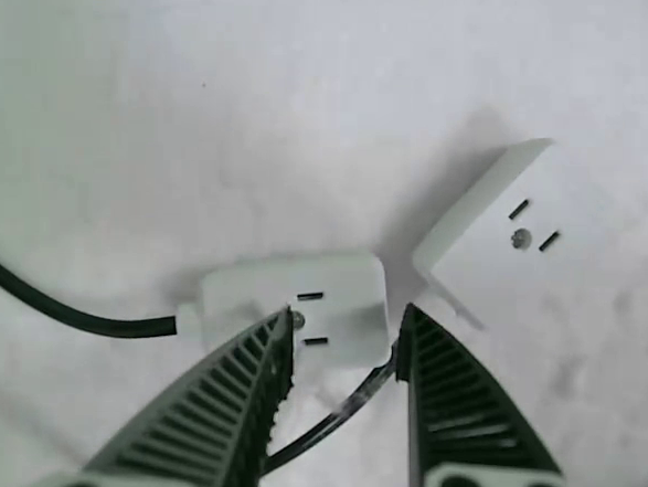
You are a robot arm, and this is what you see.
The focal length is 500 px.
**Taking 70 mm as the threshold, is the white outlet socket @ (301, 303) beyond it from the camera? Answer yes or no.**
Yes.

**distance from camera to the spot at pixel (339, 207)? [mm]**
Relative to the camera, the spot at pixel (339, 207) sits at a depth of 140 mm.

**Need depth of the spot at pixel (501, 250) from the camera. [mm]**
The z-distance from the camera to the spot at pixel (501, 250) is 127 mm.

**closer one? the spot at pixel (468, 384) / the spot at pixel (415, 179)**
Between the spot at pixel (468, 384) and the spot at pixel (415, 179), the one that comes first in depth is the spot at pixel (468, 384).

